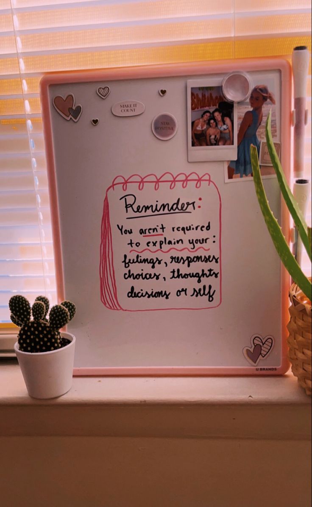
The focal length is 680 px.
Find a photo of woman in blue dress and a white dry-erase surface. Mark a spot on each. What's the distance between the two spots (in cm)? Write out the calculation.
Photo of woman in blue dress: pixel (250, 132), depth ≈ 75.8 cm
White dry-erase surface: pixel (168, 218), depth ≈ 78.4 cm
Difference across the image ≈ 13.2 cm
Depth difference = 78.4 - 75.8 = 2.6 cm
Straight-line distance = √(difference across the image² + depth difference²) = √(13.2² + 2.6²) = 13.5 cm
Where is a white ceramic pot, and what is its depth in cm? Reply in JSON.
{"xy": [48, 370], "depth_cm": 75.3}
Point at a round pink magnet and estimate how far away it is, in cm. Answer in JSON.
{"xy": [237, 86], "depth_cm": 75.1}
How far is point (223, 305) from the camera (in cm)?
78.9
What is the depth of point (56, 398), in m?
0.770
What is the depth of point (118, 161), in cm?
78.1
